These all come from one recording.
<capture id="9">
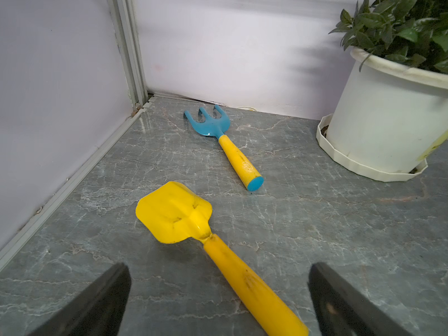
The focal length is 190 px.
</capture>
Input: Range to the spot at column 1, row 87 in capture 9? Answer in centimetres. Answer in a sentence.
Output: The picture puts the spot at column 1, row 87 in capture 9 at a depth of 20.1 cm.
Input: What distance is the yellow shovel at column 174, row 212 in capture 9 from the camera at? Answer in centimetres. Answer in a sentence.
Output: The camera is separated from the yellow shovel at column 174, row 212 in capture 9 by 19.8 cm.
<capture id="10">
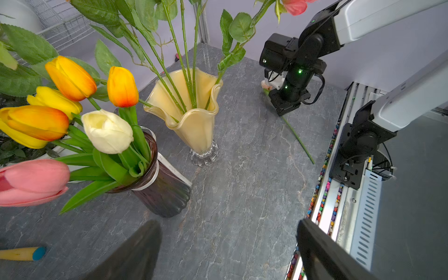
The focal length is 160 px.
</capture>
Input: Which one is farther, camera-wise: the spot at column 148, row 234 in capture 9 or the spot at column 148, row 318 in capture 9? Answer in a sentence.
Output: Of the spot at column 148, row 234 in capture 9 and the spot at column 148, row 318 in capture 9, the one with the larger depth is the spot at column 148, row 234 in capture 9.
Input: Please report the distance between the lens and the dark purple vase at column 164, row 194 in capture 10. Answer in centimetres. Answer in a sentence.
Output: Looking through the camera, the dark purple vase at column 164, row 194 in capture 10 is about 31.0 cm away.
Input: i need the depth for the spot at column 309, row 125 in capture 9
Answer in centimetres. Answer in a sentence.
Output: The z-distance from the camera to the spot at column 309, row 125 in capture 9 is 39.1 cm.
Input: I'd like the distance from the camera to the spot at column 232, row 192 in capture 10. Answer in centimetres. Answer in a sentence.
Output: Looking through the camera, the spot at column 232, row 192 in capture 10 is about 41.7 cm away.
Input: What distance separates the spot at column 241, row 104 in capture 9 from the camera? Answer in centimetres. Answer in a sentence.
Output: The spot at column 241, row 104 in capture 9 appears at a camera distance of 44.1 cm.
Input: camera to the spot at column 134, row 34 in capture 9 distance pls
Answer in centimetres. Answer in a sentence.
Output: From the lens, the spot at column 134, row 34 in capture 9 is about 37.1 cm away.
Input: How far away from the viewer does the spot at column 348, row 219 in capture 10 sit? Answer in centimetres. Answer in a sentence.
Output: The picture puts the spot at column 348, row 219 in capture 10 at a depth of 37.2 cm.
